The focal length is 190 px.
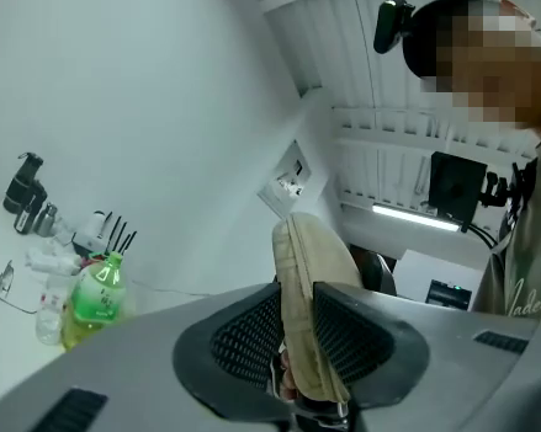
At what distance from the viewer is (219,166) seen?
49.45 inches

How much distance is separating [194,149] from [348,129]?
1728mm

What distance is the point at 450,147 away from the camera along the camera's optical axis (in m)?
1.239

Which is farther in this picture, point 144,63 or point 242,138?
point 242,138

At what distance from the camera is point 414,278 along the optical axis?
11.375 feet

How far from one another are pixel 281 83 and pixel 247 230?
51.50 inches

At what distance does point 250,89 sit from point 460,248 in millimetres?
3932

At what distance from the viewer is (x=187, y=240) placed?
4.026ft

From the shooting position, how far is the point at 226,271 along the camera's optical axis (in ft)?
4.449

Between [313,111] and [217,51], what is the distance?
983mm

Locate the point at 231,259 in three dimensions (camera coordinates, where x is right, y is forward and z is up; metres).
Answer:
(-0.287, 1.356, -0.313)

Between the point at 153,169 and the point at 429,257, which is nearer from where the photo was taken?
the point at 153,169

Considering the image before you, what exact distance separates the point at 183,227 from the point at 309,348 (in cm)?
123.2

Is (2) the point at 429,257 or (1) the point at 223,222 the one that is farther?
(2) the point at 429,257

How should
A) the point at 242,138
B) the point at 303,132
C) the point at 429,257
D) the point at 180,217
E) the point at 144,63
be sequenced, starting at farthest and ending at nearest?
the point at 429,257, the point at 303,132, the point at 242,138, the point at 180,217, the point at 144,63

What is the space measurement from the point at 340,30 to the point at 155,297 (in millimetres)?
2342

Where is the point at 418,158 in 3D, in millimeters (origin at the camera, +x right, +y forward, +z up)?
(1666, 1653, 632)

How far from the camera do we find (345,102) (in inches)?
63.74

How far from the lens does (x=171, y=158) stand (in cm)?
101.8

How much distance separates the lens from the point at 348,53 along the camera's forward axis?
3.733 feet

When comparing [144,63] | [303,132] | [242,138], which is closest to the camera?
[144,63]

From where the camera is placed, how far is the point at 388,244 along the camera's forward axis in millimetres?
3330

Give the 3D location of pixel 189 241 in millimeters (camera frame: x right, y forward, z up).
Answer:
(-546, 1236, -178)
